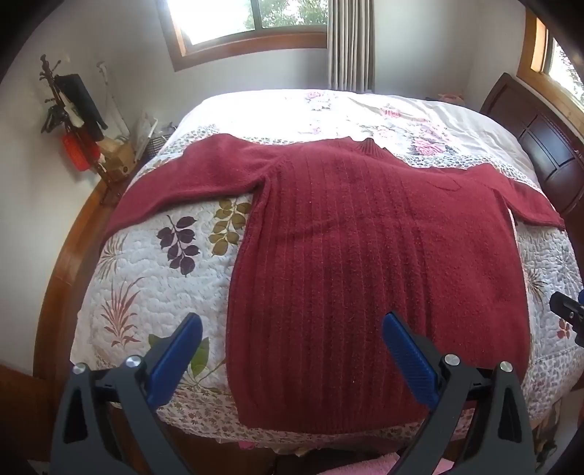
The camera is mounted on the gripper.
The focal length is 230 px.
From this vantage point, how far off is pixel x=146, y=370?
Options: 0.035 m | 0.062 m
0.062 m
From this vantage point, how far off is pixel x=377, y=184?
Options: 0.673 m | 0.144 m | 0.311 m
0.311 m
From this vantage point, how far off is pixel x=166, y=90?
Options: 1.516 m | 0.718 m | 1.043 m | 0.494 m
1.516 m
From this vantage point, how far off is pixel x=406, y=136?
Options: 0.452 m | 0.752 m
0.752 m
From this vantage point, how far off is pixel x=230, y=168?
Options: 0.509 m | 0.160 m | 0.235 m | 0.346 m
0.346 m
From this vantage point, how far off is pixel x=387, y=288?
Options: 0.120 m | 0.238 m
0.238 m
